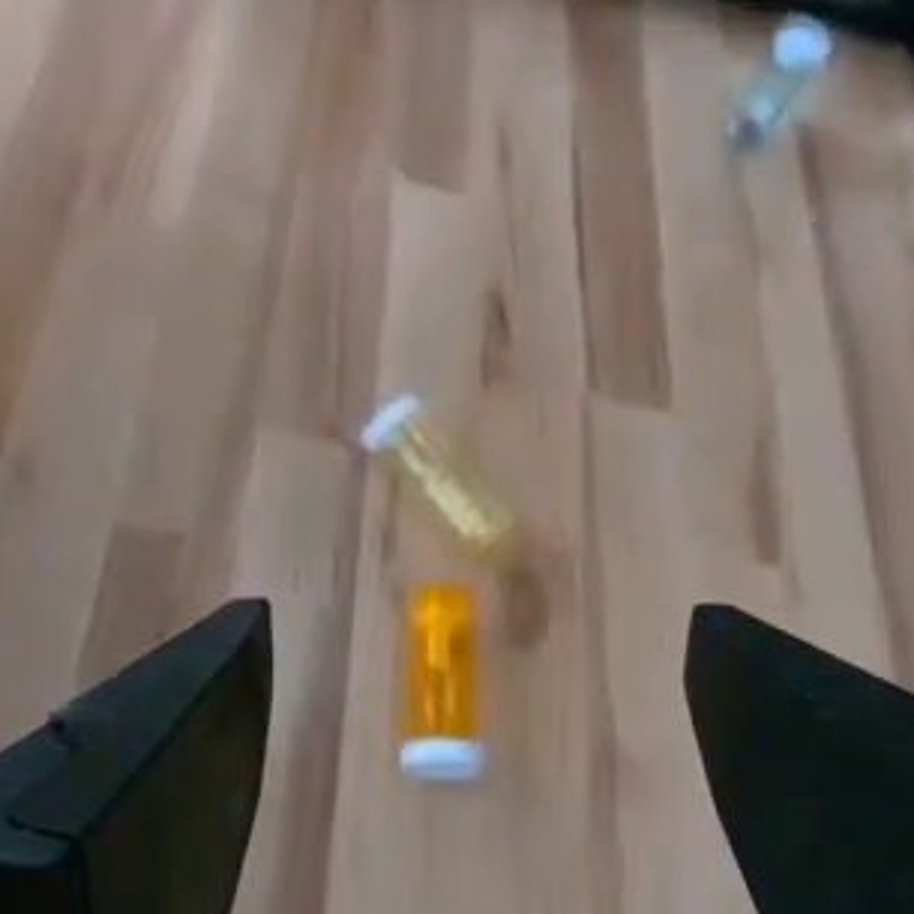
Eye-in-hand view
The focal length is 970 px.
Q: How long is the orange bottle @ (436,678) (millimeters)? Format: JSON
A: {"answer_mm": 65}
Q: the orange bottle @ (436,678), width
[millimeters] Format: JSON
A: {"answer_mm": 27}
